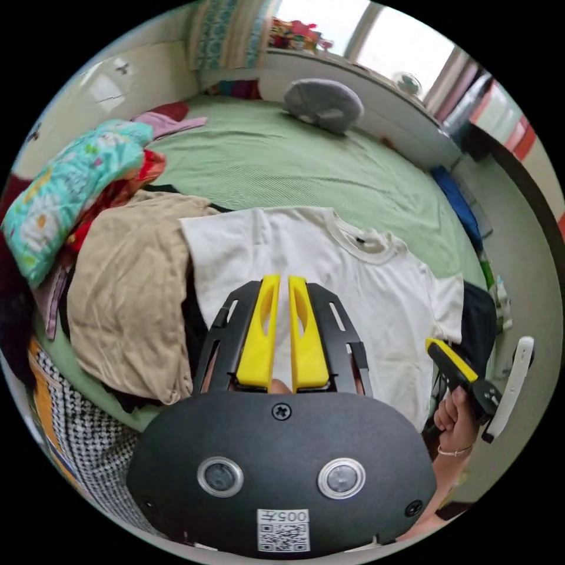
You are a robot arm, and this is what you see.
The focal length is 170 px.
i need the depth for the point at (178, 200)
Measure in centimetres. Return JSON. -> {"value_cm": 29.3}
i need the depth for the point at (312, 156)
Measure in centimetres. Return JSON. -> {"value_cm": 56.7}
i need the depth for the point at (232, 205)
Measure in centimetres. Return JSON. -> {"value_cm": 37.8}
i need the depth for the point at (404, 352)
Measure in centimetres. Return JSON. -> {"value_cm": 35.0}
i need the depth for the point at (148, 200)
Measure in centimetres. Return JSON. -> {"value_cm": 29.7}
